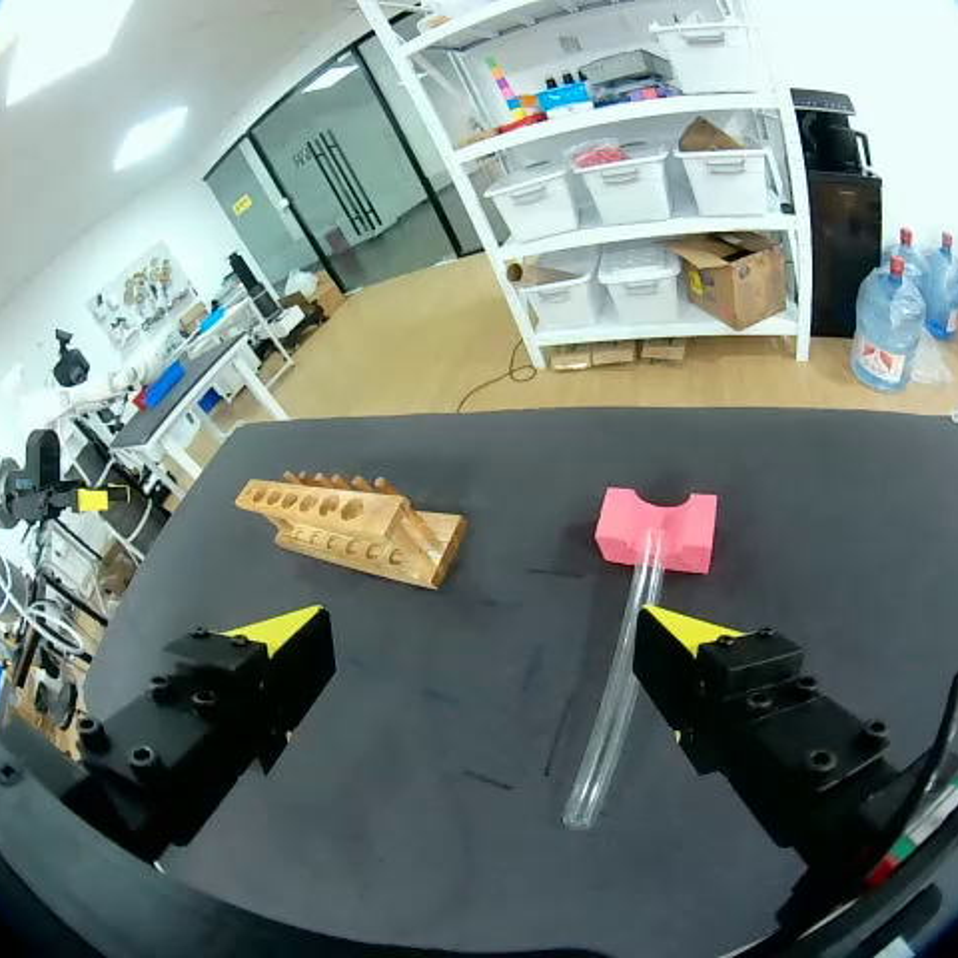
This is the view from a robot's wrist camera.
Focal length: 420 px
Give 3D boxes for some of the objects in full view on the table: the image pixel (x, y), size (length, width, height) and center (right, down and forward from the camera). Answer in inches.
1. pink foam block: [687, 529]; [3.1, 1.6, 1.7]; [4.9, 1.6, 10.8] in

